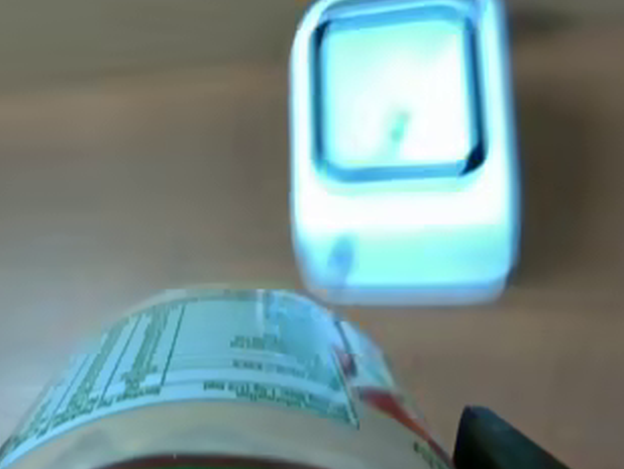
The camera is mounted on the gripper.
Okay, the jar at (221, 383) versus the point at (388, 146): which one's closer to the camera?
The jar at (221, 383) is the nearer one.
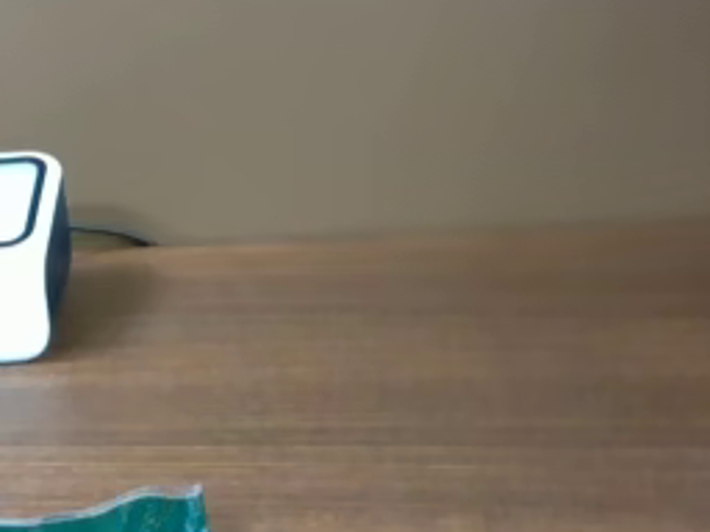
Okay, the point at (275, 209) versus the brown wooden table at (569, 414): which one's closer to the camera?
The brown wooden table at (569, 414) is the nearer one.
